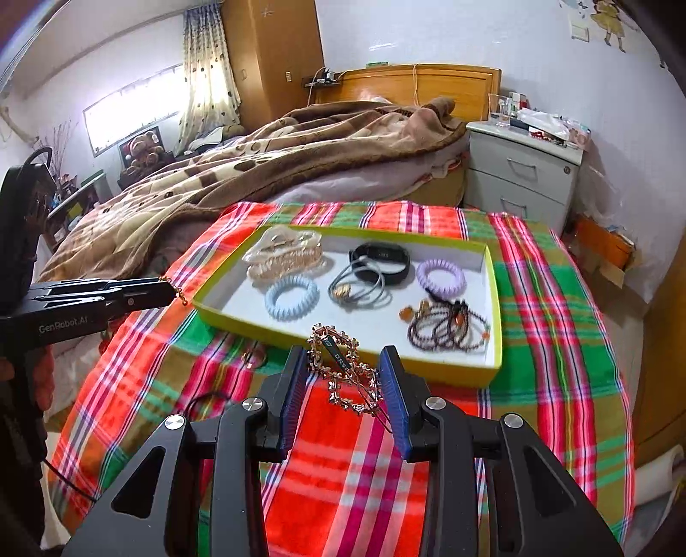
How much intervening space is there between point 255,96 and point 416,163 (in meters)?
1.784

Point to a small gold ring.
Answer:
[253, 358]

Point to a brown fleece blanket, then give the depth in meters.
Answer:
[266, 172], 0.582 meters

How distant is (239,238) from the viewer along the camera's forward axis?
1.220 feet

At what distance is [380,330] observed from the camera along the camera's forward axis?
0.226 m

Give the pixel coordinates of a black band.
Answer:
(382,255)

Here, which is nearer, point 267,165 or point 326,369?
point 326,369

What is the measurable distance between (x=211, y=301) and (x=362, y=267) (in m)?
0.166

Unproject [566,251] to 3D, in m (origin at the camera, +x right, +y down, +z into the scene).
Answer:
(0.324, -0.052, 0.275)

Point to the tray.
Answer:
(495, 300)

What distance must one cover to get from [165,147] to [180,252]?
211.8cm

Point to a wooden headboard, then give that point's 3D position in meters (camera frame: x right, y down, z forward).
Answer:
(412, 86), at (0.387, -1.100, 1.094)

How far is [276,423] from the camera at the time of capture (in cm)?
7.1

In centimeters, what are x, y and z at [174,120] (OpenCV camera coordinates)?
(-151.7, -152.3, 167.7)

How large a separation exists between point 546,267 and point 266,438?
0.343 meters

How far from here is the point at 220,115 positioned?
1.963 m

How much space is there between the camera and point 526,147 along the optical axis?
1.864ft

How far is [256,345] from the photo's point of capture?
0.759 feet

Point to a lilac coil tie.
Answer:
(440, 281)

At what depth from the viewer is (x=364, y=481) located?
0.138 m

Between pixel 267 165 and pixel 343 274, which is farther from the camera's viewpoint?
pixel 267 165

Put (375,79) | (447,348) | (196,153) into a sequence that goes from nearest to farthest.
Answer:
(447,348)
(375,79)
(196,153)

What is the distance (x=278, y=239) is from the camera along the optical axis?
0.977ft
